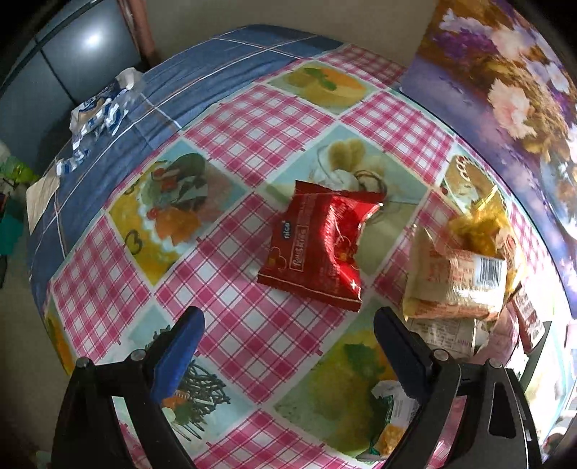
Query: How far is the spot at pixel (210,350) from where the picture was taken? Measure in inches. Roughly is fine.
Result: about 6 inches
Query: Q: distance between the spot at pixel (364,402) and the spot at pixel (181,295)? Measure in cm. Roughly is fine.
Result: about 16 centimeters
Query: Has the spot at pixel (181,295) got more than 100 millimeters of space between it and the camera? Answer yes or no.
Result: yes
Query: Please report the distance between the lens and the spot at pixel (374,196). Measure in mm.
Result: about 140 millimeters
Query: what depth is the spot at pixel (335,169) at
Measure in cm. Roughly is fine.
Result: about 19 centimeters
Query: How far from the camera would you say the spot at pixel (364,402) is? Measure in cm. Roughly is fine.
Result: about 13 centimeters
